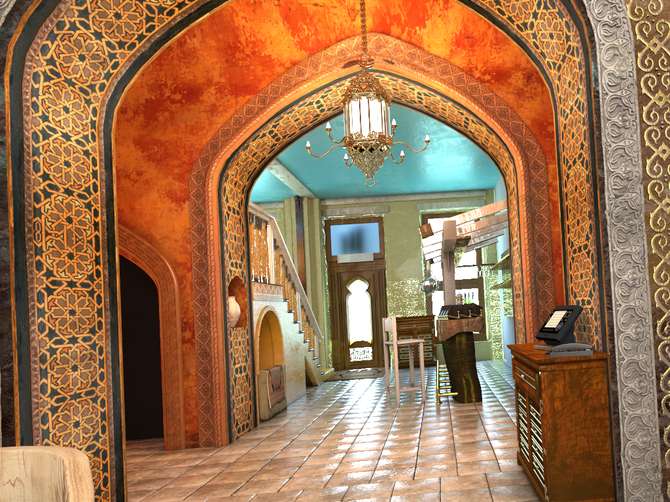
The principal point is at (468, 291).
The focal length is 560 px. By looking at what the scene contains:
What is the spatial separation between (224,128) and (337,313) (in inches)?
324

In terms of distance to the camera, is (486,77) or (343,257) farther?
(343,257)

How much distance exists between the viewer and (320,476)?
193 inches

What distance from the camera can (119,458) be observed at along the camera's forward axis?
4.32 m

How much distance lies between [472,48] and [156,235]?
4.30 m

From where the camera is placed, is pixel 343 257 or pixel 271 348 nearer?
pixel 271 348

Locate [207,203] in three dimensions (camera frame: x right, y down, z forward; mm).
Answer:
(-3044, -1011, 6445)

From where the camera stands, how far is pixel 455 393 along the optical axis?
8.30 metres

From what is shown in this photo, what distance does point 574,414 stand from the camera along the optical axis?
3563mm

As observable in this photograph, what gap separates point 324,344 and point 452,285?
5.91 m

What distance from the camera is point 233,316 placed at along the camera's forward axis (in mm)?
6965

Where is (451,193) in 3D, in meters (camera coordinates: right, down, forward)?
(-0.50, -2.52, 14.45)

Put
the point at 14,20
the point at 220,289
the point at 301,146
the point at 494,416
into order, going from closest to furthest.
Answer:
the point at 14,20, the point at 220,289, the point at 494,416, the point at 301,146

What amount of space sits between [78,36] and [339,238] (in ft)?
35.2

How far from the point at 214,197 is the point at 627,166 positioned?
5019mm

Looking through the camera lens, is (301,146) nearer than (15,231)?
No

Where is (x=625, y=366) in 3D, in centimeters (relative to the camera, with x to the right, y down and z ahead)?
(96, 46, 339)

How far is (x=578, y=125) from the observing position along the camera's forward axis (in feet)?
12.9

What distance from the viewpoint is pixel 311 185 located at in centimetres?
1278

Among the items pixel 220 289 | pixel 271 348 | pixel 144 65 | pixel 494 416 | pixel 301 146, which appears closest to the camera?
pixel 144 65

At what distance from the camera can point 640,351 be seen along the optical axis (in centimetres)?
341

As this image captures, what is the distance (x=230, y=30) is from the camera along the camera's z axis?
20.9ft

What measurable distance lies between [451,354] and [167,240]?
13.1 feet
